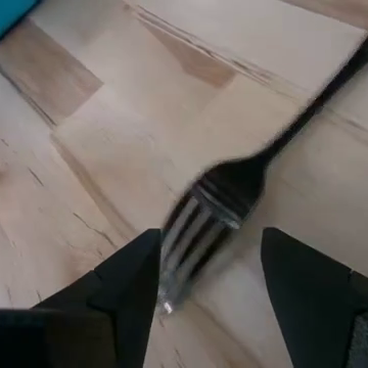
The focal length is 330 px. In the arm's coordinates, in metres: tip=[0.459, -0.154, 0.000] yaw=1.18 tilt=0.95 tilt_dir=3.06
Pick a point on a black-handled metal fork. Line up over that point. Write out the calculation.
Black-handled metal fork: at (239, 181)
Going straight down, the gripper lands at: (216, 244)
Offset right in the image ≈ 0.011 m
Offset up in the image ≈ 0.018 m
Image right, in the arm's axes = (cos(yaw), sin(yaw)) = (cos(1.18), sin(1.18)) = (0.381, 0.925)
Image up, in the arm's axes = (-sin(yaw), cos(yaw)) = (-0.925, 0.381)
Move = offset right × image right + offset up × image up = 0.011 × (0.381, 0.925) + 0.018 × (-0.925, 0.381) = (-0.012, 0.017) m
New position = tip + move = (0.459, -0.154) + (-0.012, 0.017) = (0.447, -0.137) m
Length of the move = √((-0.012)² + 0.017²) = 0.021 m
Lined up before the move (within 0.02 m)? 0.021 ≥ 0.02, so no
